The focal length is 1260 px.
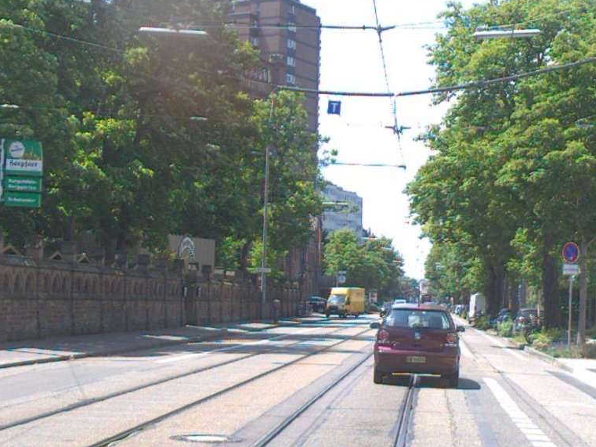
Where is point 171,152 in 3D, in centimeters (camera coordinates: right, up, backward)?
(-639, 345, -6577)

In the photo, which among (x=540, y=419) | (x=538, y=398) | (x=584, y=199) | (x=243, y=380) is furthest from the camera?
(x=584, y=199)

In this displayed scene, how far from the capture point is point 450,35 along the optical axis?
157 ft

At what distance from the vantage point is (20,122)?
119 ft

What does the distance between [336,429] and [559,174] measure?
24.5 meters

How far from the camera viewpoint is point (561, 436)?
14.8 meters

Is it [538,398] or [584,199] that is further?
[584,199]

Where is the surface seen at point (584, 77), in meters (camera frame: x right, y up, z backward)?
(8.80, 4.30, -38.50)

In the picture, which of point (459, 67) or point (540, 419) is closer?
point (540, 419)

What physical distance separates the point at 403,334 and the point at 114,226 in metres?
35.9

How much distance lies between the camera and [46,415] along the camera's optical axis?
1604 centimetres

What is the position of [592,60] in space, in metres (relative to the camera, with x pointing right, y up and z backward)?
(9.11, 4.81, -38.79)

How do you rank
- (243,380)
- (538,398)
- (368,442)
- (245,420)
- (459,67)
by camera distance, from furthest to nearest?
(459,67), (243,380), (538,398), (245,420), (368,442)

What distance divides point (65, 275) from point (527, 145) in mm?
14870

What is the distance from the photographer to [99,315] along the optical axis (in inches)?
1729

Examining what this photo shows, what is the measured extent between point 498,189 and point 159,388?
94.9 feet

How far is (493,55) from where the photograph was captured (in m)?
43.6

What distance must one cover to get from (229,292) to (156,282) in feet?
60.1

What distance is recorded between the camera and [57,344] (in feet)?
118

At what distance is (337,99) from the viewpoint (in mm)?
31512

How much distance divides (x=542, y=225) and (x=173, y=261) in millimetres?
22643

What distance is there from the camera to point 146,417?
16010 mm
